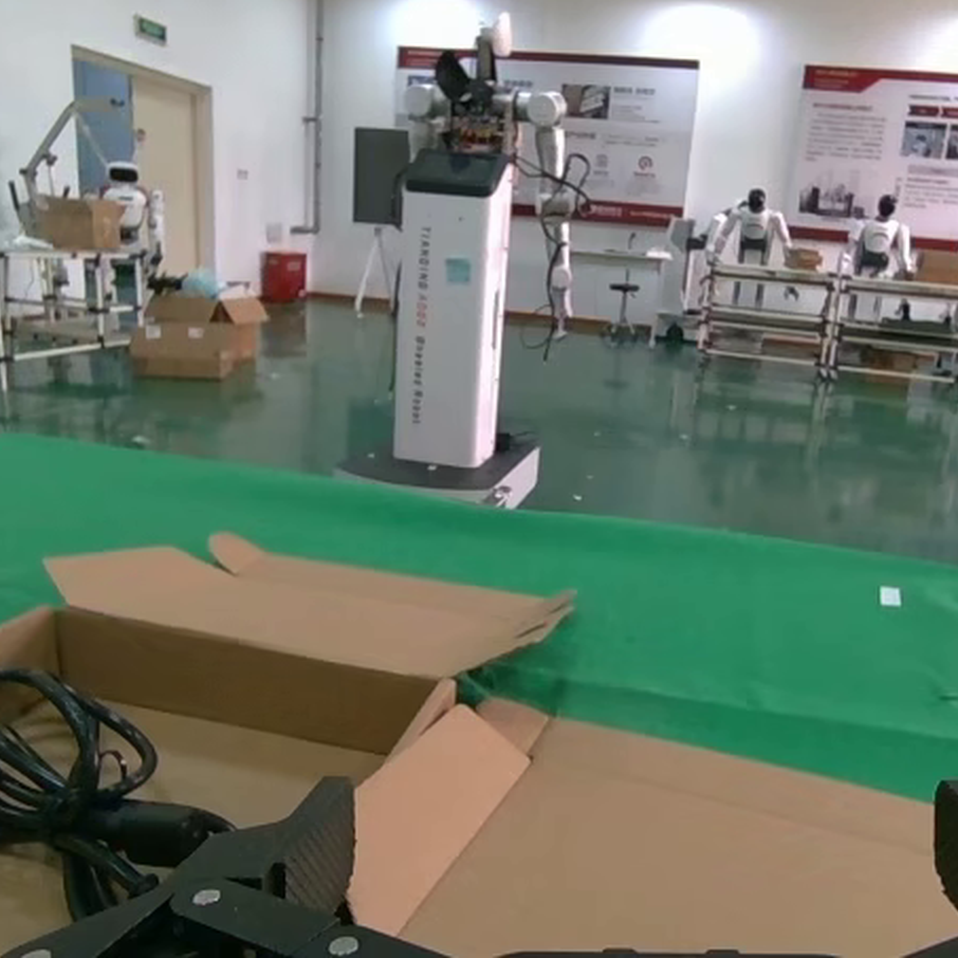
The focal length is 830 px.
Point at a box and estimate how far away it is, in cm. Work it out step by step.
Pixel: (193, 335)
Edge pixels: (134, 335), (256, 339)
Apparent size = √((256 − 134)² + (339 − 335)²) = 122 px
Physical size ≈ 69.7 cm
Distance from the camera = focal length × physical size / apparent size = 830 × 69.7 / 122 = 474.2 cm
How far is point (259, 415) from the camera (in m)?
4.196
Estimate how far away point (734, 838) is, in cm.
39.7
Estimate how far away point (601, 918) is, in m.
0.335
